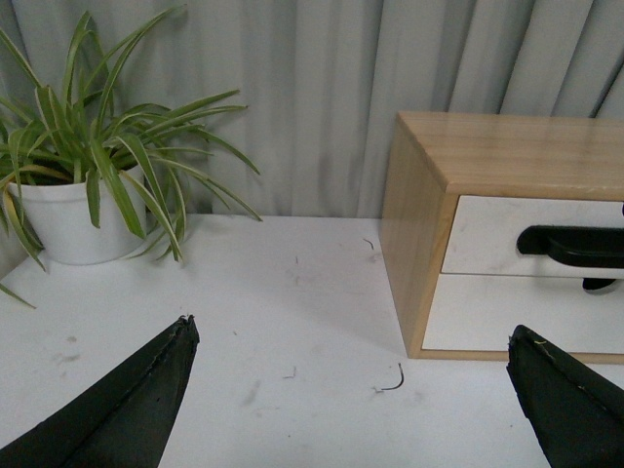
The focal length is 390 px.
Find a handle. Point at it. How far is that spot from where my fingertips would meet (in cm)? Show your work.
Where the fingertips would meet: at (345, 321), depth ≈ 10.2 cm
Handle: at (574, 244), depth ≈ 32.9 cm
Forward = object depth - fingertip depth = 32.9 - 10.2 = 22.7 cm
Right of the fingertips ≈ 21.6 cm
Down from the fingertips ≈ -1.8 cm
Distance = √(forward² + right² + down²) = √(22.7² + 21.6² + (-1.8)²) = 31.4 cm
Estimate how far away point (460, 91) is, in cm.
56.4
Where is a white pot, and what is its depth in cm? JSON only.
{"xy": [69, 219], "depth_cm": 50.1}
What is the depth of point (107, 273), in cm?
54.1
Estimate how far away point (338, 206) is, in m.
0.70
